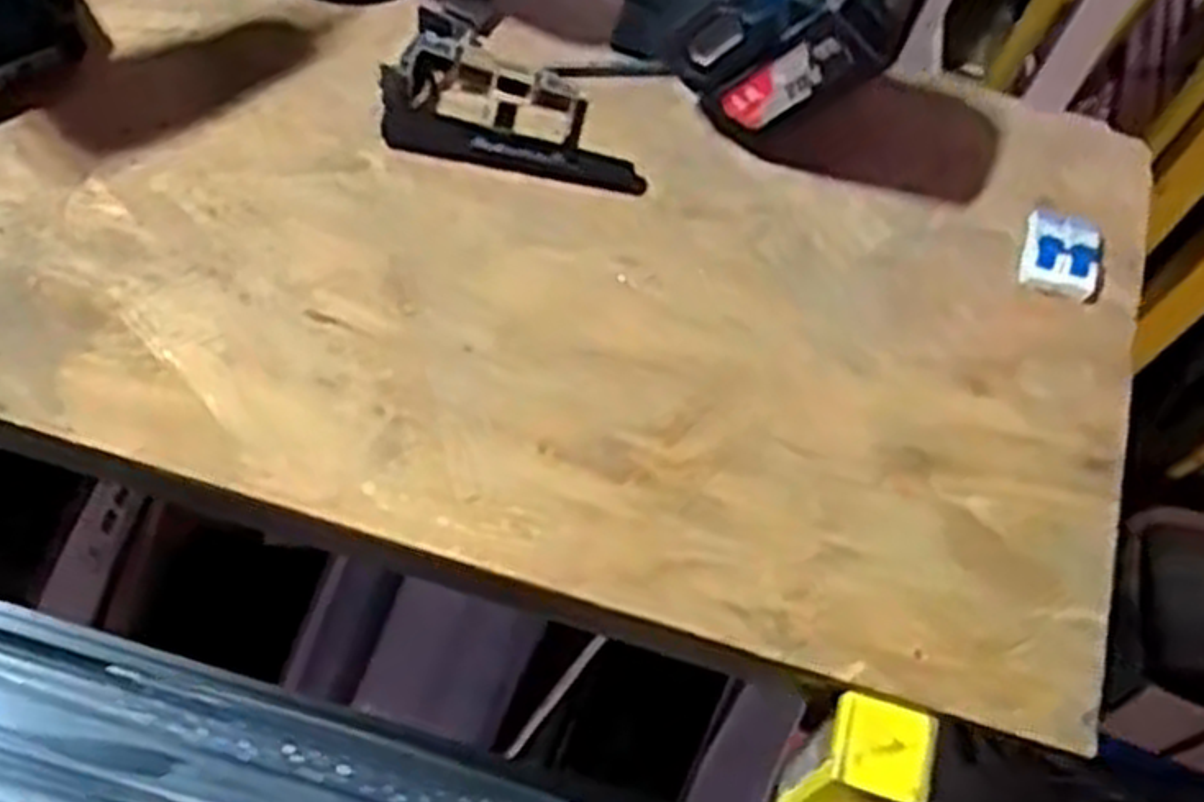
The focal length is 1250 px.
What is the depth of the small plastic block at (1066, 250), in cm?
67.2
